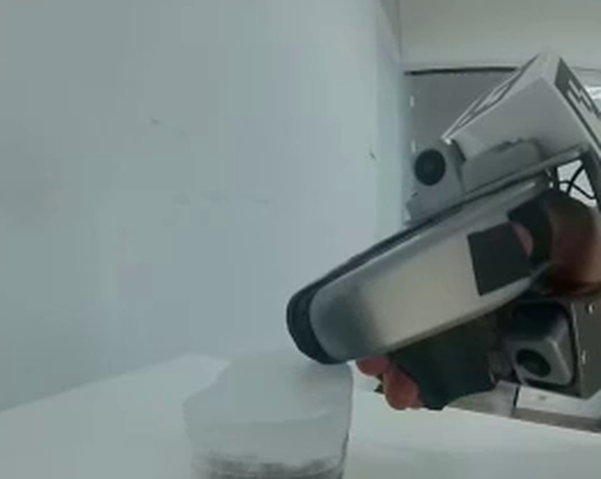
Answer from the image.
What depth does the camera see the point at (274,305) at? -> Around 762 millimetres.
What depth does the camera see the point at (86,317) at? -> Around 345 millimetres.
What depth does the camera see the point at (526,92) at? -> Around 132 millimetres.
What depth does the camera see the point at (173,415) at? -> Around 237 millimetres.
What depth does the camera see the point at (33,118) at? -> Around 308 millimetres.
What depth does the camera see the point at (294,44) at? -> Around 909 millimetres.
